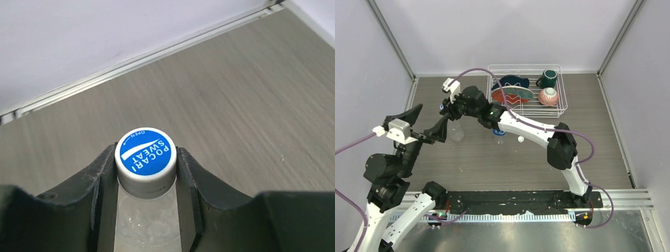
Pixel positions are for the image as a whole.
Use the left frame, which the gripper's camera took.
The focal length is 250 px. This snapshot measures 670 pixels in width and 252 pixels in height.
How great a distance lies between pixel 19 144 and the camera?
0.43 metres

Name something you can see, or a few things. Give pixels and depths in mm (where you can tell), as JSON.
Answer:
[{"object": "blue cap", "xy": [144, 154], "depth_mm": 119}, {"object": "plain bottle", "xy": [139, 226]}]

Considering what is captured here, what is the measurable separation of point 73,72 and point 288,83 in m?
0.43

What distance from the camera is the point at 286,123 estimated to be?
0.43m

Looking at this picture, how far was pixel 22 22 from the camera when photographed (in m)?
0.39

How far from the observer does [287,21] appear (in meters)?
0.54

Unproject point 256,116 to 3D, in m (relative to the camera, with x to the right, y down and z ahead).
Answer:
(0.153, -0.017, 0.441)

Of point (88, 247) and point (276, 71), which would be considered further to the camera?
point (276, 71)

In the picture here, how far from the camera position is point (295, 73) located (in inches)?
18.82

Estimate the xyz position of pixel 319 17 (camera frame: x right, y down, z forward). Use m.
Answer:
(0.318, -0.228, 0.538)

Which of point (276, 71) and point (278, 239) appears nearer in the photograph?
point (278, 239)

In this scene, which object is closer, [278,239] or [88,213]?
[278,239]

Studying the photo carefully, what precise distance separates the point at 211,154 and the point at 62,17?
1.125 feet

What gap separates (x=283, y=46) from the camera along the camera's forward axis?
51.0cm

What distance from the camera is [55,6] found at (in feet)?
1.30

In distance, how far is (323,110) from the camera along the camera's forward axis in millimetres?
441

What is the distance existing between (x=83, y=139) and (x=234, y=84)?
294 mm

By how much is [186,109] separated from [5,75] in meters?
0.35
